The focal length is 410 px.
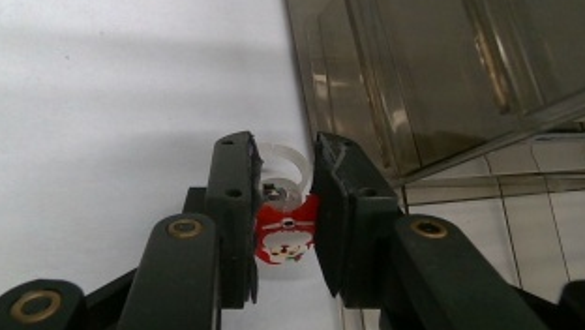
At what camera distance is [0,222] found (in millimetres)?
92

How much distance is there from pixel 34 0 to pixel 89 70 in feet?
0.084

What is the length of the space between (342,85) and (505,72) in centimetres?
5.0

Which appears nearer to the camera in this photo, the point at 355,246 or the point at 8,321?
the point at 8,321

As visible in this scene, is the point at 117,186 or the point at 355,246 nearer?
the point at 355,246

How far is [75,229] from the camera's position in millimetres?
99

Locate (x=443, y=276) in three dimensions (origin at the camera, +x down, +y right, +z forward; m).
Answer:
(0.017, 0.023, 0.064)

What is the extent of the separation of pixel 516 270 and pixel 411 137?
0.321 feet

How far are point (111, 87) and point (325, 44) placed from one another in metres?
0.066

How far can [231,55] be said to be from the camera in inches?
5.29

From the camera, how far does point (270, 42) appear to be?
143 mm

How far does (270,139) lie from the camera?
0.132 m

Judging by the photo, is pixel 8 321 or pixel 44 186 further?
pixel 44 186

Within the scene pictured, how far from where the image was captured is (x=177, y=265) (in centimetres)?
6.2

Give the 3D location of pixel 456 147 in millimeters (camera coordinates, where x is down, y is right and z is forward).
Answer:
(-4, 33, 86)

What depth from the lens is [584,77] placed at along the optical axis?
6.5 cm

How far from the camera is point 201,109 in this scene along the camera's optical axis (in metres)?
0.124

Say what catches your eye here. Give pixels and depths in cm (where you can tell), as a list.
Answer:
- box (458, 44): 8.5 cm
- small red charm (287, 229)
- clear plastic ring (287, 167)
